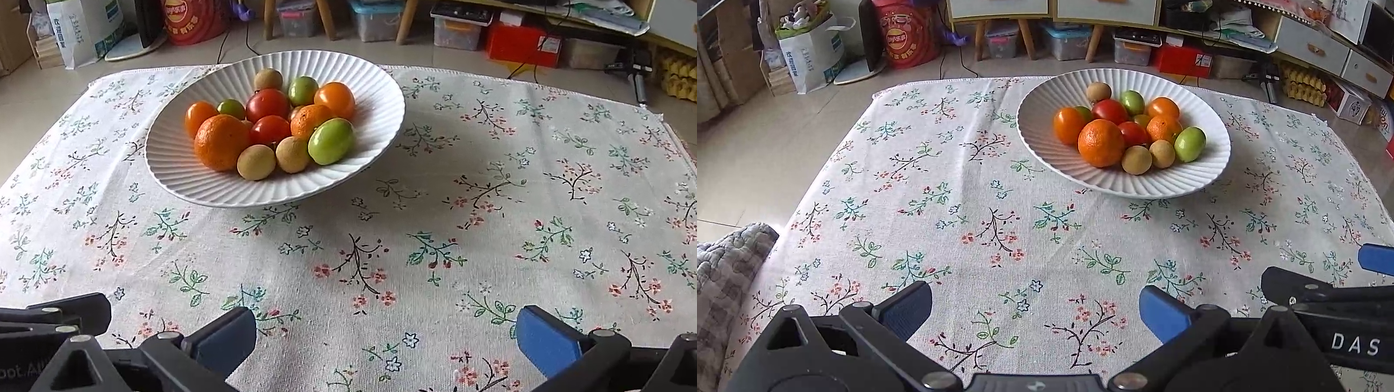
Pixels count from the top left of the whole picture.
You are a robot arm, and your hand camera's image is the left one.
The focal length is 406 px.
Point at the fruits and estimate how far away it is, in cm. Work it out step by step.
Pixel: (273, 129)
Opposite edges: (250, 129), (291, 129)
Size in pixels = 291 - 250 = 41 px
Actual size ~ 3.0 cm
Distance from the camera = focal length * actual size / size in pixels = 406 * 3.0 / 41 = 29.7 cm
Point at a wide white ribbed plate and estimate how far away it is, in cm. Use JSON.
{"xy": [184, 178], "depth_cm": 25.5}
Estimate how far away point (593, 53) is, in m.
1.100
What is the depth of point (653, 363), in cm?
7.7
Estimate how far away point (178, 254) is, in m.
0.253
